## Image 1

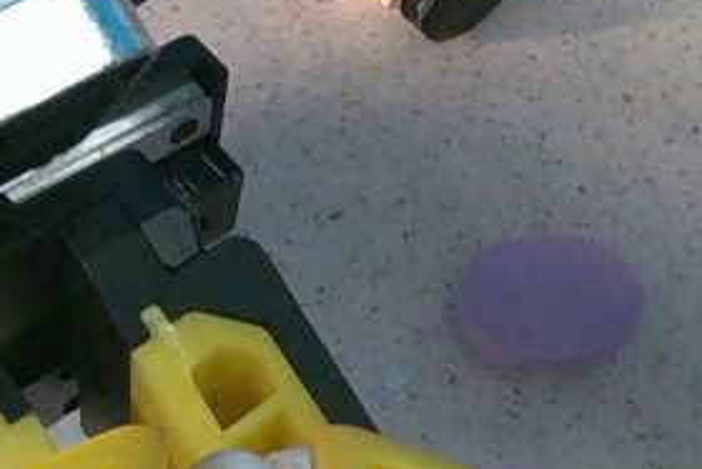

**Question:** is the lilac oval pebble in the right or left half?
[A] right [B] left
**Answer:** [A]

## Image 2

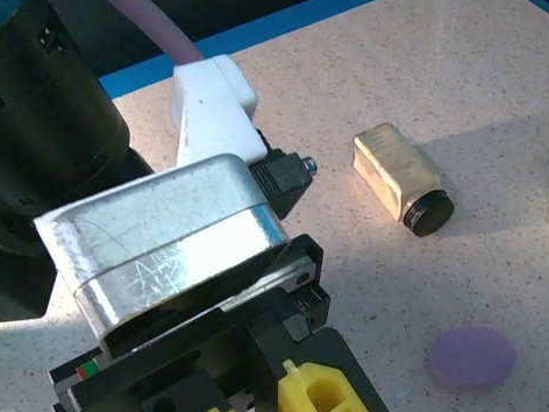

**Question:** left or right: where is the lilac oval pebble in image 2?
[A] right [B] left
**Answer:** [A]

